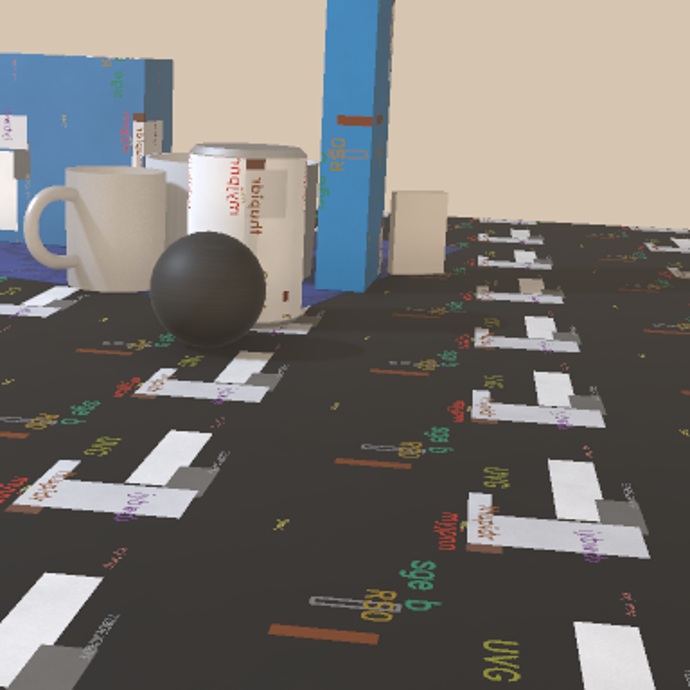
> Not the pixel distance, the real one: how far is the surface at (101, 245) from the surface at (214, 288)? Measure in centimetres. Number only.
21.4
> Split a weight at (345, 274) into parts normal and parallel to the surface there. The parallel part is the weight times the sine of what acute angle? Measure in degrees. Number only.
90
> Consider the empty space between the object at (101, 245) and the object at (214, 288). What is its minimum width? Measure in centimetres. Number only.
14.4
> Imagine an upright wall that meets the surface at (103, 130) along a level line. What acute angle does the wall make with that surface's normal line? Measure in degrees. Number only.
90
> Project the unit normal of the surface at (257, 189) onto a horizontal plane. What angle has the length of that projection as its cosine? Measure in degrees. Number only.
0
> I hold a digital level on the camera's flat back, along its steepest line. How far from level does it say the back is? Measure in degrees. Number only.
78
